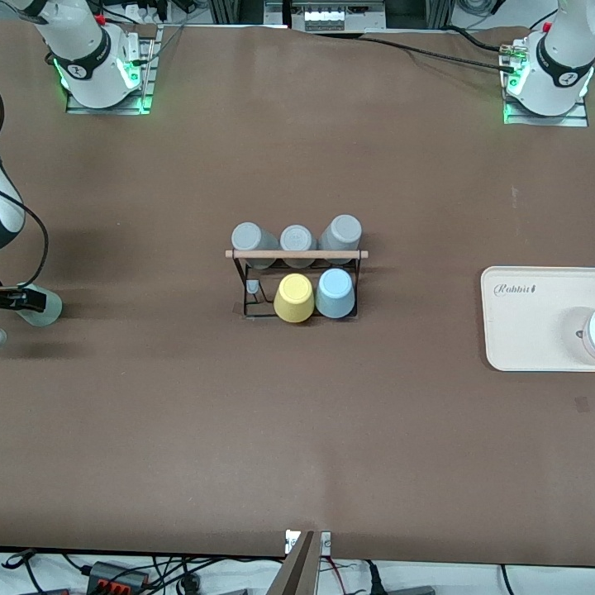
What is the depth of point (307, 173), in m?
1.214
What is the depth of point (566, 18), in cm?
104.5
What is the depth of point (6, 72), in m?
1.305
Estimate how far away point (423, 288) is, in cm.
112.4
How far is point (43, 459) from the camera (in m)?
1.012
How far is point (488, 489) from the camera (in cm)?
99.6
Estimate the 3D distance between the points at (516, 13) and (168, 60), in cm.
163.5
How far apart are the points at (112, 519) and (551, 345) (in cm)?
90.2
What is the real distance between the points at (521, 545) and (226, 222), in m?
0.857
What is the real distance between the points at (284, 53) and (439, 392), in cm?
88.0
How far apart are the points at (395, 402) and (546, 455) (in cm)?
29.7
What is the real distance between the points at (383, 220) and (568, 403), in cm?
52.3
